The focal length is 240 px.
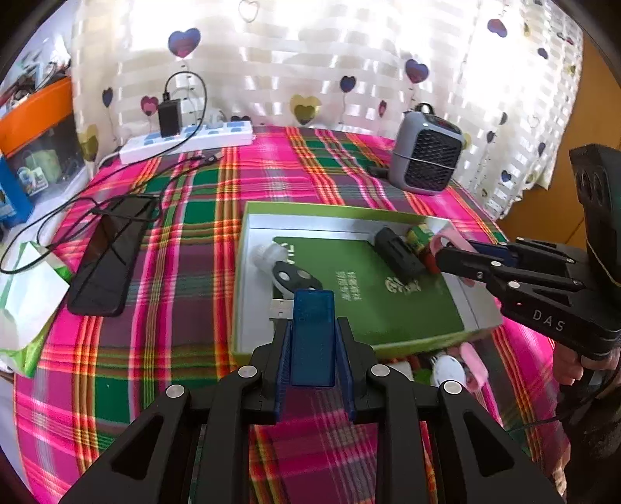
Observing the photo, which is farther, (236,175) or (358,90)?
(358,90)

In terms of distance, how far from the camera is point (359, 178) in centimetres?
34.0

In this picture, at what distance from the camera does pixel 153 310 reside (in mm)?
167

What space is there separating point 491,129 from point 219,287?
82.2 cm

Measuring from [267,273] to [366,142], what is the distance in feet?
1.410

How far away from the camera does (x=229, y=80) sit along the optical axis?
34.6 cm

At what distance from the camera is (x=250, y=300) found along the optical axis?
0.188 meters

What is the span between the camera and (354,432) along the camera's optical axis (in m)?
0.136

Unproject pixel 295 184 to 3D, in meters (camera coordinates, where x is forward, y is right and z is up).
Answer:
(0.309, -0.020, 0.106)

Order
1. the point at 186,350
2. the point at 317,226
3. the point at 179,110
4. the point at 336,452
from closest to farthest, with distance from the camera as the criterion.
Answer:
the point at 336,452 < the point at 186,350 < the point at 317,226 < the point at 179,110

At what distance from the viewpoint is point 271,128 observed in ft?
1.469

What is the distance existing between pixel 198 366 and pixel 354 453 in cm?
12.8

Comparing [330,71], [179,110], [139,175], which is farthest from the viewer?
[330,71]

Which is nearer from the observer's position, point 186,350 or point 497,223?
point 186,350

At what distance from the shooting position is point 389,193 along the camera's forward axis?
0.336 metres

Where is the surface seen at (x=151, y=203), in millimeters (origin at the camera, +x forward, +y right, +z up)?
(232, -187, 71)

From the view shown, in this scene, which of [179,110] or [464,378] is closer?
[464,378]

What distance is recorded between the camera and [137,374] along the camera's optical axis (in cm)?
13.1

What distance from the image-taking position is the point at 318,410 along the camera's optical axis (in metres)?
0.144

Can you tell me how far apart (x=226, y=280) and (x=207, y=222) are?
0.081 meters

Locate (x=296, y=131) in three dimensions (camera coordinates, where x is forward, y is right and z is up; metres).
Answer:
(0.458, -0.029, 0.285)

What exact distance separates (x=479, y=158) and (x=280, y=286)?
794 mm

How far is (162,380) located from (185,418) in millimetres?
115
